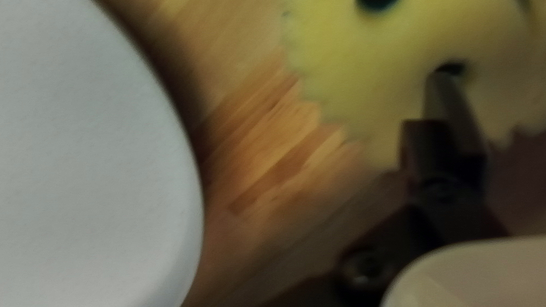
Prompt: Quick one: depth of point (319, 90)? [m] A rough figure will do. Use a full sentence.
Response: Point (319, 90) has a depth from the camera of 0.18m.

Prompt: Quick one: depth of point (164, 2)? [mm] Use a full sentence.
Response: From the viewpoint of this photo, point (164, 2) is 215mm away.

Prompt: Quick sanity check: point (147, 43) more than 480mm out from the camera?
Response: no

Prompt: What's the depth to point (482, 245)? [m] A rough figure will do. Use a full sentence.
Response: Point (482, 245) has a depth from the camera of 0.08m.

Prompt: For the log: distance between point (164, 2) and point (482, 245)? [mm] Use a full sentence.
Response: The real-world distance between point (164, 2) and point (482, 245) is approximately 169mm.

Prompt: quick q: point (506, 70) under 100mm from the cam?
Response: no

